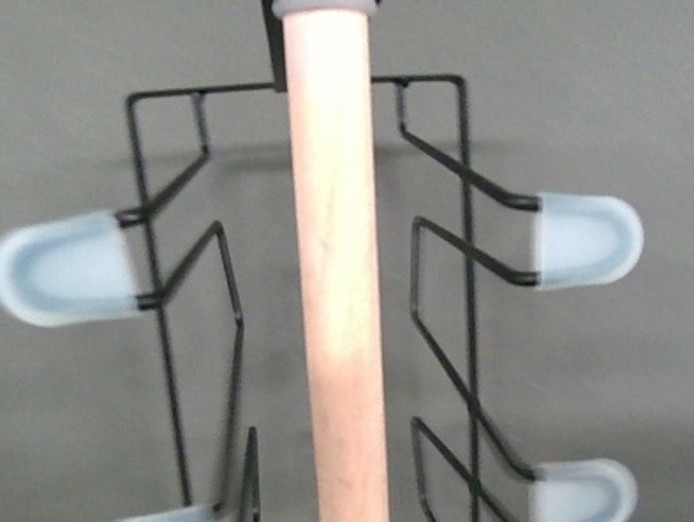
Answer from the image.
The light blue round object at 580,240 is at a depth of 14.3cm.
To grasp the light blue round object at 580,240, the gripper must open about 2.2cm.
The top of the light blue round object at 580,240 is 21.2cm above the table.
